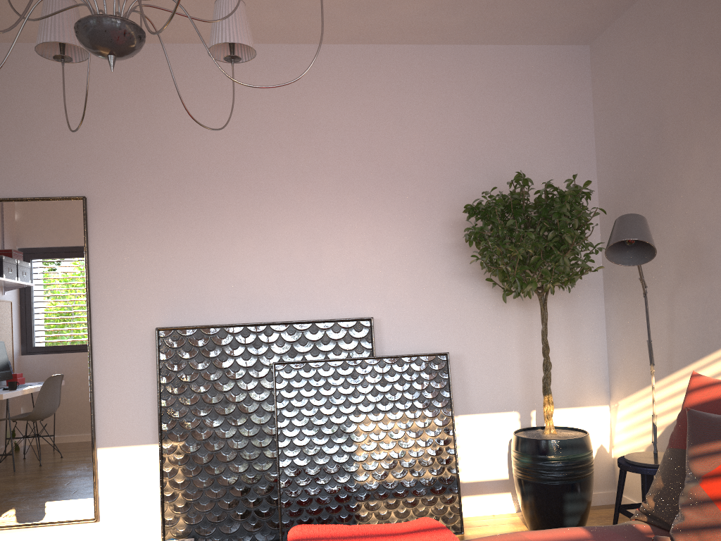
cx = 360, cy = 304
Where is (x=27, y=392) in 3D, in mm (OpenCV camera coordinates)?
(-1876, 495, 3516)

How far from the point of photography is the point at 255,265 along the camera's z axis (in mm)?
3701

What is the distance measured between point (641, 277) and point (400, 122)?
1738 mm

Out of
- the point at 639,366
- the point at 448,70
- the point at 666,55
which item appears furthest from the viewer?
the point at 448,70

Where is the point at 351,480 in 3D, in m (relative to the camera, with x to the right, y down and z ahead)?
(-0.05, 0.98, 3.48)

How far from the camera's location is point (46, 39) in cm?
195

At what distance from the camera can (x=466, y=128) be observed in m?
3.88

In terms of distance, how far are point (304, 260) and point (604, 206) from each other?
1.90 metres

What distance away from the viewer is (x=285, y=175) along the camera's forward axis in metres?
3.74

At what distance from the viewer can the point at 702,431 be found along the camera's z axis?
1.90 metres

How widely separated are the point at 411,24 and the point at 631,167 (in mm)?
1506

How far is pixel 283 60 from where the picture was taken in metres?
3.76

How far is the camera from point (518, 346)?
388 cm

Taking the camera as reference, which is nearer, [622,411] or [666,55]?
[666,55]

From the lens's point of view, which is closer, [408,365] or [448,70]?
[408,365]

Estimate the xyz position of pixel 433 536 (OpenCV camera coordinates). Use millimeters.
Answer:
(203, 645, 1736)

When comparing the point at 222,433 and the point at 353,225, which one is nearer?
the point at 222,433

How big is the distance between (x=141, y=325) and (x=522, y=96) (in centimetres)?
272

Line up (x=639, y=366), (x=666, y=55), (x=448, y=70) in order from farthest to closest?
1. (x=448, y=70)
2. (x=639, y=366)
3. (x=666, y=55)

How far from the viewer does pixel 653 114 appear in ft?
11.0

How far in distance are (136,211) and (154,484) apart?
1581 millimetres

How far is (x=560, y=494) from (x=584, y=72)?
2.60m

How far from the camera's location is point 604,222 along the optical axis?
390cm
